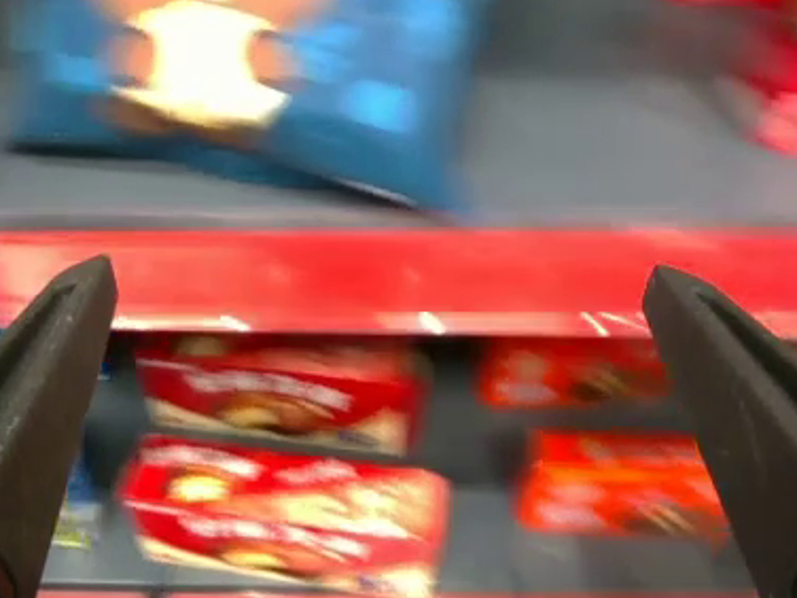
[request] Need the cracker box seen at 327,522's length. Use cm. Tell me briefly.
[reply] 23.0 cm, roughly.
[request] How far away from the viewer does the cracker box seen at 327,522 sit? Use cm. Answer in a sentence.
[reply] It's about 49.2 cm away.
